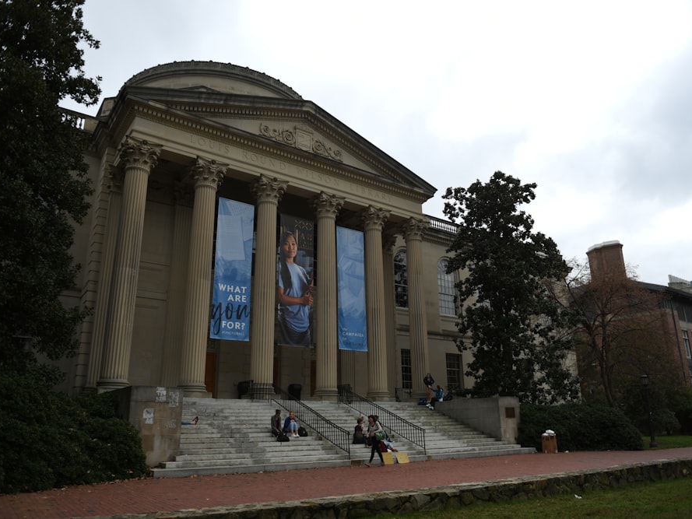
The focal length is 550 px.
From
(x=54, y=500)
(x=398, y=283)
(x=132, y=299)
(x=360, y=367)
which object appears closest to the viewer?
(x=54, y=500)

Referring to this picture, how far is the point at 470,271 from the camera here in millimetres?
26265

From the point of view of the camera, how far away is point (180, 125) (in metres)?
22.3

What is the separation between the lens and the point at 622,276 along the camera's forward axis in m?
30.9

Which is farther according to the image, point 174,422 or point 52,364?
point 52,364

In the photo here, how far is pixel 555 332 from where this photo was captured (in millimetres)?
39984

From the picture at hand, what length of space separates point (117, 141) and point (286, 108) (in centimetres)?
742

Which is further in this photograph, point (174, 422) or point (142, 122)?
point (142, 122)

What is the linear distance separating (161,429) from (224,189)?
14.8m

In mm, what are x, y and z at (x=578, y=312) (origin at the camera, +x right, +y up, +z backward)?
(10819, -2458, -25465)

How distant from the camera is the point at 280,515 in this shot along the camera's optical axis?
7.07m

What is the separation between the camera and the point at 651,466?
11.8 m

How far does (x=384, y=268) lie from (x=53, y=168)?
1932 centimetres

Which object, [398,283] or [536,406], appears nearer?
[536,406]

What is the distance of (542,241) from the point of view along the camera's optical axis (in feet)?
84.0

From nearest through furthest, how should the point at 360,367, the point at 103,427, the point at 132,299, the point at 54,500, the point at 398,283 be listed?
the point at 54,500
the point at 103,427
the point at 132,299
the point at 360,367
the point at 398,283

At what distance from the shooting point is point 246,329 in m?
21.2

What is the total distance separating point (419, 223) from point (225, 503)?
71.1 ft

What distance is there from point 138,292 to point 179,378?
482 centimetres

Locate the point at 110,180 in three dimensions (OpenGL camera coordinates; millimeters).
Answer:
(-9666, 3257, -22727)

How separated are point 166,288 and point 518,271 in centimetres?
1560

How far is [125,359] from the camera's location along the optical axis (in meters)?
18.7

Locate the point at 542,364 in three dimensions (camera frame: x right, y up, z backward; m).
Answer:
(8.56, -4.56, -23.82)
